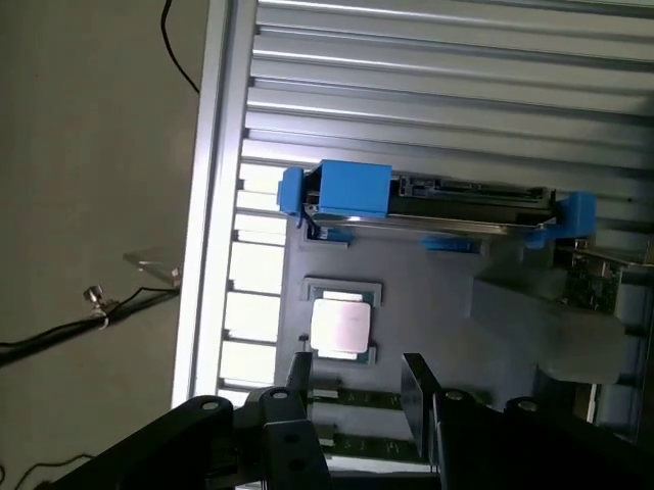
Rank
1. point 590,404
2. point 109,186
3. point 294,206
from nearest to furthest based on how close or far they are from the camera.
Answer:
point 294,206 < point 590,404 < point 109,186

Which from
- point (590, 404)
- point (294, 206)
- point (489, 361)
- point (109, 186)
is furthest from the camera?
point (109, 186)

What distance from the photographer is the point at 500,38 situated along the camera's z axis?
0.301 metres

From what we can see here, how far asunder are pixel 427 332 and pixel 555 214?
0.552 feet

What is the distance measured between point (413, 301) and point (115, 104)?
120.3cm

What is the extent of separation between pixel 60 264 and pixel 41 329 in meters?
0.206

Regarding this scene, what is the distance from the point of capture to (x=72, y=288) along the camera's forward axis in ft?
3.910

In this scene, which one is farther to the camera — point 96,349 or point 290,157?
point 96,349

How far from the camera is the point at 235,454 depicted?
0.321 ft

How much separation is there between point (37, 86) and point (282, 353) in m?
1.342

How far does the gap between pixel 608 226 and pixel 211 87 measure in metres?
0.321

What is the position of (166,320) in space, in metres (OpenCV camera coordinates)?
(-0.469, 0.207, 1.173)

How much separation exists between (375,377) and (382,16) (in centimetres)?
27.5

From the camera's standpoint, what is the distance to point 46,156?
1.192 m

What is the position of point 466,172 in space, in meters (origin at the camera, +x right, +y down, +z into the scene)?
(0.107, -0.059, 0.307)

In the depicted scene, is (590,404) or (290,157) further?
(290,157)

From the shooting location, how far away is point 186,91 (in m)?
1.161

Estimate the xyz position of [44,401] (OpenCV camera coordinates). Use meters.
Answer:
(-0.853, 0.462, 1.203)

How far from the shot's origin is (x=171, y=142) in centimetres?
116.3

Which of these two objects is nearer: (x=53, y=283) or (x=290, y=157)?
(x=290, y=157)

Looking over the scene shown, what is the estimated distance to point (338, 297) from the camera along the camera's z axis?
293 millimetres

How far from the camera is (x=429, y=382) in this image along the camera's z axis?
0.125 m

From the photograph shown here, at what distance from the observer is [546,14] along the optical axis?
0.981ft
